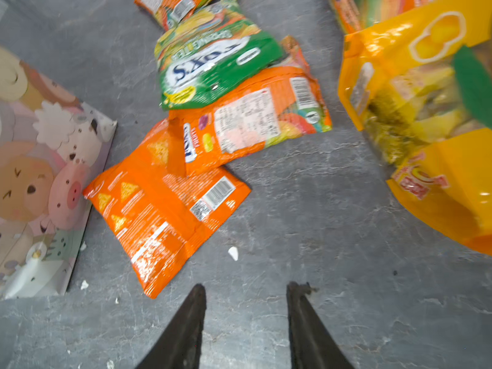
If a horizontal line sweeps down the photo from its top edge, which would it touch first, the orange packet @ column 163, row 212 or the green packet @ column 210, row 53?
the green packet
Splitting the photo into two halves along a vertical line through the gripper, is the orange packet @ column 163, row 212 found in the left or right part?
left
